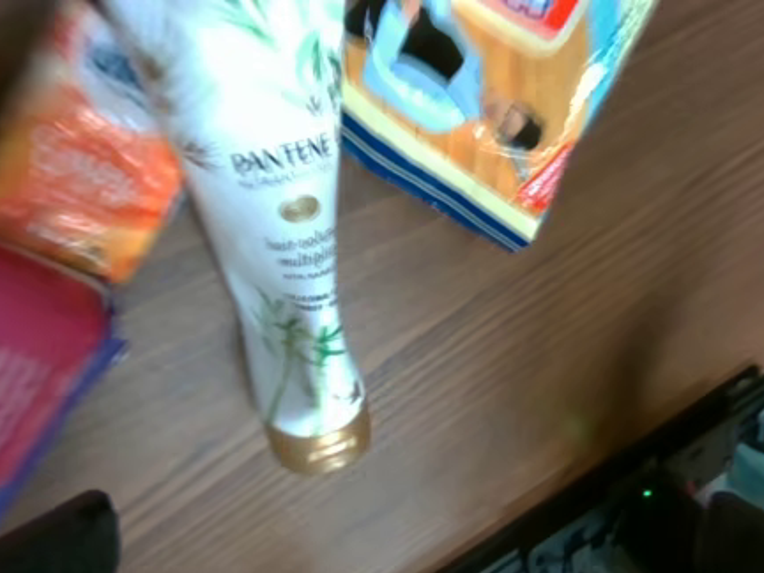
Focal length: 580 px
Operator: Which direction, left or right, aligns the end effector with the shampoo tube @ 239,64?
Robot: left
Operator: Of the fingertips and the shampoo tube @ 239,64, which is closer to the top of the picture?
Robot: The shampoo tube @ 239,64.
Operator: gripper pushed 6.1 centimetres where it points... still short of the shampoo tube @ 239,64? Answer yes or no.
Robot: Yes.
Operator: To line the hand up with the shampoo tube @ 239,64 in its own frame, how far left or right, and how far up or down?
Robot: Left 4.2 centimetres and up 6.6 centimetres.
